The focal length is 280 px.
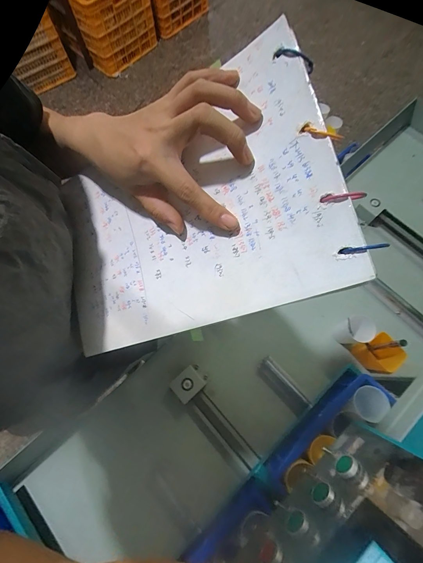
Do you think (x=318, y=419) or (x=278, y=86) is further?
(x=318, y=419)

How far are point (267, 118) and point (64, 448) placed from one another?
773mm

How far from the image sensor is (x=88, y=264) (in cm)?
31.3

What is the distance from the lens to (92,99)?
1.658m

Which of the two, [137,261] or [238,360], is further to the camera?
[238,360]

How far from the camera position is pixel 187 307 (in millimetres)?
246

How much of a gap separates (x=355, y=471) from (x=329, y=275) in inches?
11.59

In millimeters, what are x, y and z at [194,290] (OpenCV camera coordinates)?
(-15, 8, 243)

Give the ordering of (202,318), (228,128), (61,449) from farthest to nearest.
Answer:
(61,449)
(202,318)
(228,128)

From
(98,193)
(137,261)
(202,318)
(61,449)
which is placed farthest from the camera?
(61,449)

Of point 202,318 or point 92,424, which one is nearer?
point 202,318

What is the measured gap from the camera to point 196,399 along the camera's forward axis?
0.673 metres

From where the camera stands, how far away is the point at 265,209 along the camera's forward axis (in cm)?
21.0

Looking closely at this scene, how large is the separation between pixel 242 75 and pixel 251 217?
114 mm

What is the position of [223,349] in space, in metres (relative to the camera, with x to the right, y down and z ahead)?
(0.031, 0.175, 0.718)

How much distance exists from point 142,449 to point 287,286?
0.637m

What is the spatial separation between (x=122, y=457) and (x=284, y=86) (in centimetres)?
74.8

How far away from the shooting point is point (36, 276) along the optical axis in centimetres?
23.2

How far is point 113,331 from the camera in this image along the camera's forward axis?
0.289 m

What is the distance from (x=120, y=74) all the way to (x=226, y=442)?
1.976 meters

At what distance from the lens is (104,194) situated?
30.2cm

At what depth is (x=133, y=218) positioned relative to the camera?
0.280 meters

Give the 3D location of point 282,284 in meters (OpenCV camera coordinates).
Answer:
(0.051, 0.002, 0.200)
